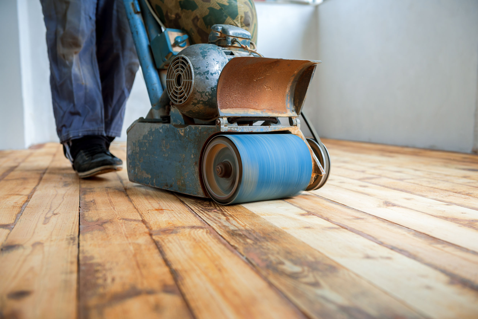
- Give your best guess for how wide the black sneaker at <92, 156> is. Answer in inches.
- approx. 4 inches
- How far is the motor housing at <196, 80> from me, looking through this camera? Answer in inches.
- approx. 47 inches
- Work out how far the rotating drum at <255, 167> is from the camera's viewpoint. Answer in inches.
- approx. 45 inches
